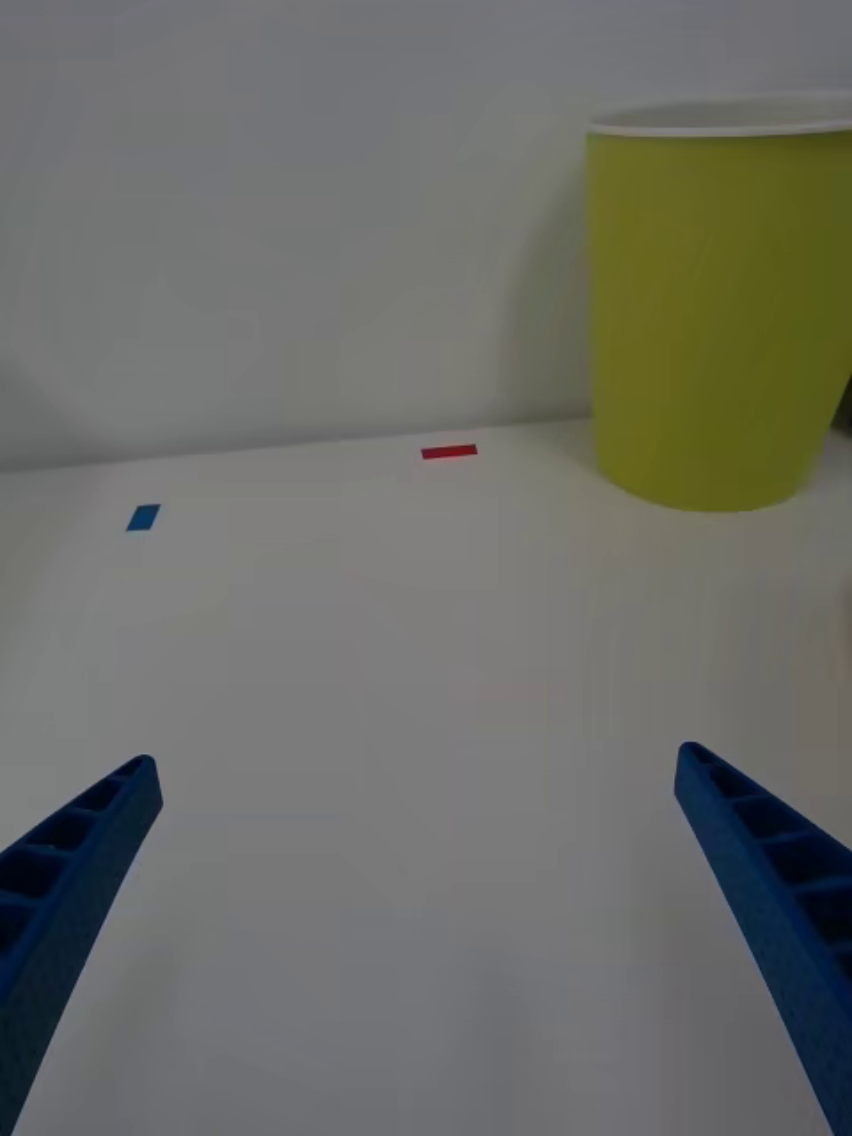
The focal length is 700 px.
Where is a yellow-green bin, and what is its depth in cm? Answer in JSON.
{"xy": [721, 322], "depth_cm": 39.5}
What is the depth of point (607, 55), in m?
0.470
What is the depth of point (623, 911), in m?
0.258
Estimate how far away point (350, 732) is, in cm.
34.0
